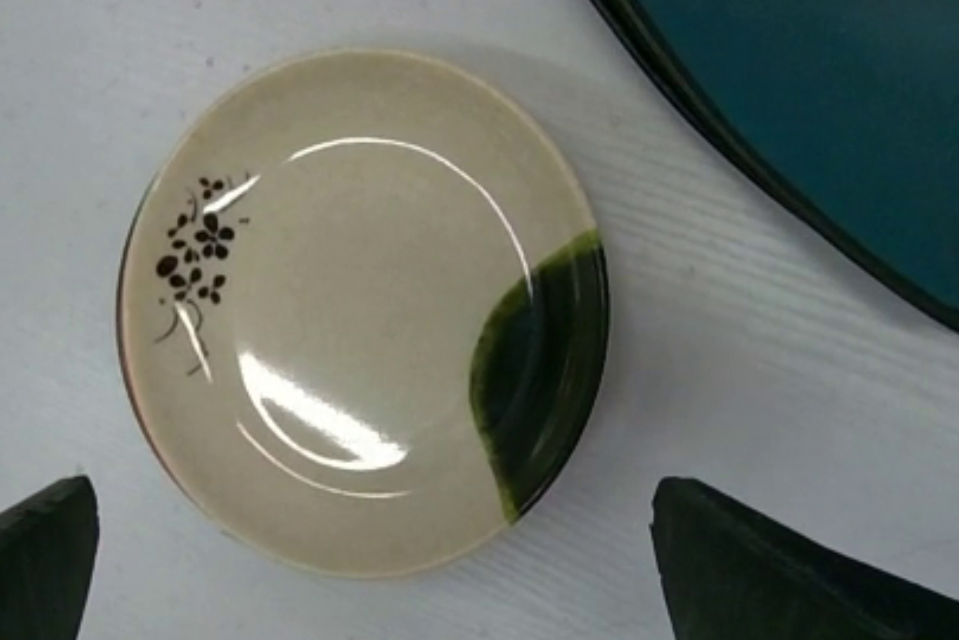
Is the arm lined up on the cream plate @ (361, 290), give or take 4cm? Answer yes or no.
no
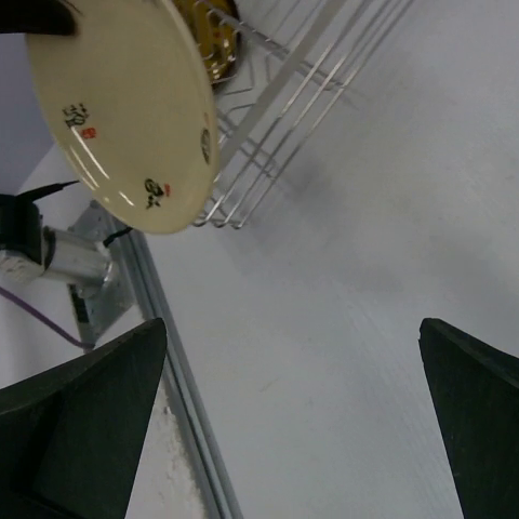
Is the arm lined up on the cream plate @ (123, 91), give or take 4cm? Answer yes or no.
no
